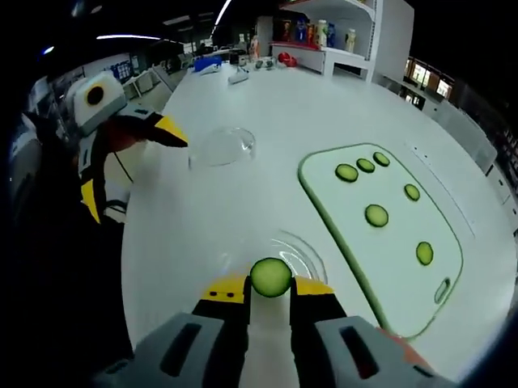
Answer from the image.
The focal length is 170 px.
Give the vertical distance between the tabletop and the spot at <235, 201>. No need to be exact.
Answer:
0 inches.
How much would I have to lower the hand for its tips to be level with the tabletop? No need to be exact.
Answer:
1 inch.
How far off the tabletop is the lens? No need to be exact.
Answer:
6 inches.
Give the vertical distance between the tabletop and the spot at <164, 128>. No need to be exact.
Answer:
4 inches.
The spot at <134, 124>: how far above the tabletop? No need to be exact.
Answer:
4 inches.
